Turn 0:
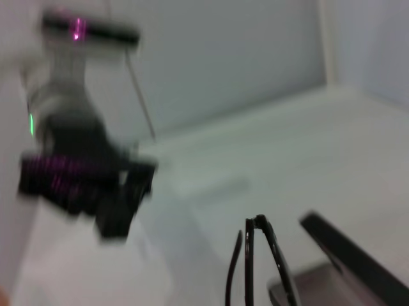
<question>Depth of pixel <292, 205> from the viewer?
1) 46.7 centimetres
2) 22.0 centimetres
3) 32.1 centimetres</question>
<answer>1)</answer>
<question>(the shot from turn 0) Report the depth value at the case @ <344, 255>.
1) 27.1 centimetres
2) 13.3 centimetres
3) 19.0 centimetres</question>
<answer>1)</answer>
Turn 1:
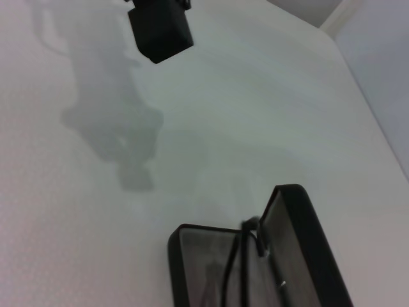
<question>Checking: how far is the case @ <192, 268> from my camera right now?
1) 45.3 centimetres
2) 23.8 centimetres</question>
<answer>2)</answer>
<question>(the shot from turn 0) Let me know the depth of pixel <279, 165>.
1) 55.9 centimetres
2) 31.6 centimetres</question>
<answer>1)</answer>
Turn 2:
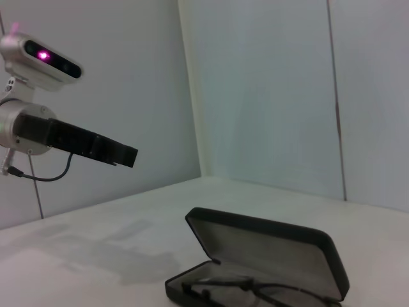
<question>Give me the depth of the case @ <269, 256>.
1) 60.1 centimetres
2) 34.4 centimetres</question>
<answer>2)</answer>
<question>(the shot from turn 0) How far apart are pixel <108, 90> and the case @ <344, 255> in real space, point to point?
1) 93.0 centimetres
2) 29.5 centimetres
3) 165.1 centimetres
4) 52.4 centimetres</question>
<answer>4)</answer>
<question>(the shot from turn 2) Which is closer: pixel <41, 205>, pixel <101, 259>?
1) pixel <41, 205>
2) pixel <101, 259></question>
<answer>2)</answer>
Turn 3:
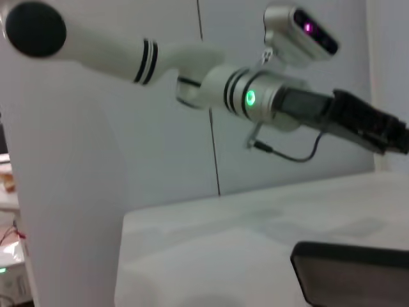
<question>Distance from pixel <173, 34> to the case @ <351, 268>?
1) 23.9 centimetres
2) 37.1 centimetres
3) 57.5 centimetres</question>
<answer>3)</answer>
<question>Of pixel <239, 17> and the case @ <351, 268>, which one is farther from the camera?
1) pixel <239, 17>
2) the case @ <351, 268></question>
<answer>1)</answer>
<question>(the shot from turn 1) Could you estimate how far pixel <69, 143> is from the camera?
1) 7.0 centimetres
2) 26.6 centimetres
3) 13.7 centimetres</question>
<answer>2)</answer>
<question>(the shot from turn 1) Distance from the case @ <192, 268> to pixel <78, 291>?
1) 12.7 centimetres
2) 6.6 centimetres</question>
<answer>2)</answer>
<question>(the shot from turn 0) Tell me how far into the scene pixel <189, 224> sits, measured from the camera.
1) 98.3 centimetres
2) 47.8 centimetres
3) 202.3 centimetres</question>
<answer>2)</answer>
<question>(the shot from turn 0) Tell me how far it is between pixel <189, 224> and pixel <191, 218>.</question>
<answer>1.2 centimetres</answer>
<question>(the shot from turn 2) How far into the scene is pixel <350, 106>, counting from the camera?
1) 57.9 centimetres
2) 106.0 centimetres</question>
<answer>1)</answer>
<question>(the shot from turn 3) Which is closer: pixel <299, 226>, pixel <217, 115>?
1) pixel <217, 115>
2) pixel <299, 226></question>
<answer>2)</answer>
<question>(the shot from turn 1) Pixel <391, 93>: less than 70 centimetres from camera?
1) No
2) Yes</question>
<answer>2)</answer>
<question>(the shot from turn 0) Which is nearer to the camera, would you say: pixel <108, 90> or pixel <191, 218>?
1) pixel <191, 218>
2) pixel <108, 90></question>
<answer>1)</answer>
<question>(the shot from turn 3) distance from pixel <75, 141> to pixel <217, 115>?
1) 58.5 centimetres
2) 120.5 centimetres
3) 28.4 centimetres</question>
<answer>3)</answer>
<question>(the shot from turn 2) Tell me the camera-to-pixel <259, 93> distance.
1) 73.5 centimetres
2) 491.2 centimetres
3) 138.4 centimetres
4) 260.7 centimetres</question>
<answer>1)</answer>
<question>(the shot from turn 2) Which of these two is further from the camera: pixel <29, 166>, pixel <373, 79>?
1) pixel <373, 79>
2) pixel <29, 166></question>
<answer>2)</answer>
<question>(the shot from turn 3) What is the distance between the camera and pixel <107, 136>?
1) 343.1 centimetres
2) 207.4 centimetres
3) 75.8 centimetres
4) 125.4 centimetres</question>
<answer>3)</answer>
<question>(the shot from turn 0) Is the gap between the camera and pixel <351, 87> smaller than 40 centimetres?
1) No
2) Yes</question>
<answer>1)</answer>
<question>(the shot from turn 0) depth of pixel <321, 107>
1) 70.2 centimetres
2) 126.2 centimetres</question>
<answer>1)</answer>
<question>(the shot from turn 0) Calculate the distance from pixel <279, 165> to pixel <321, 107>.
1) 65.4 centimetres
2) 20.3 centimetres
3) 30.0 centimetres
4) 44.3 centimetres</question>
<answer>2)</answer>
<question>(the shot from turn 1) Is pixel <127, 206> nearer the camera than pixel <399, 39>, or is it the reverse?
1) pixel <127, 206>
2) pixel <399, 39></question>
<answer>1)</answer>
